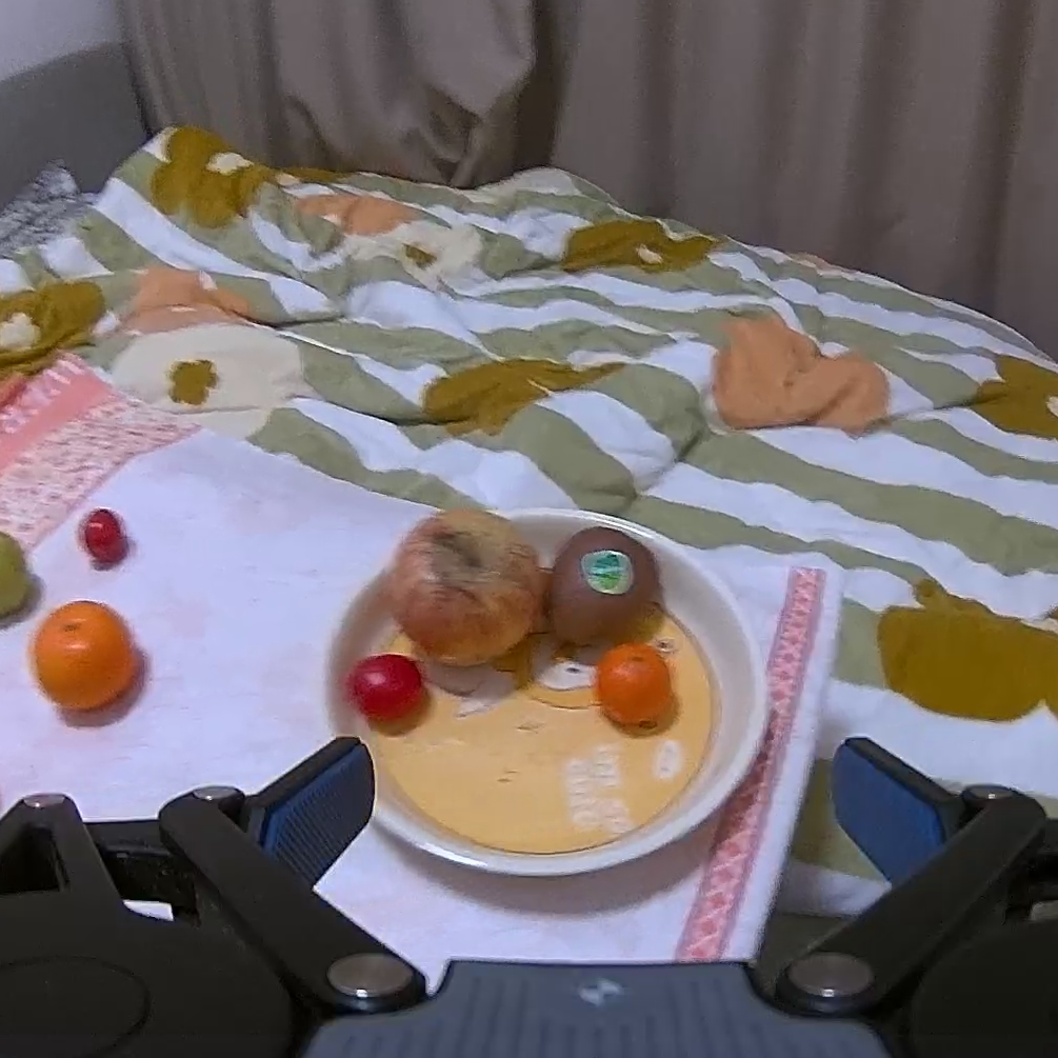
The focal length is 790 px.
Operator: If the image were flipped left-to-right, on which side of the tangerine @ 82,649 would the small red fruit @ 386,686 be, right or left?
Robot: Left
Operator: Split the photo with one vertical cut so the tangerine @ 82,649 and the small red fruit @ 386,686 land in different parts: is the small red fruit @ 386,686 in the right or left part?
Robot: Right
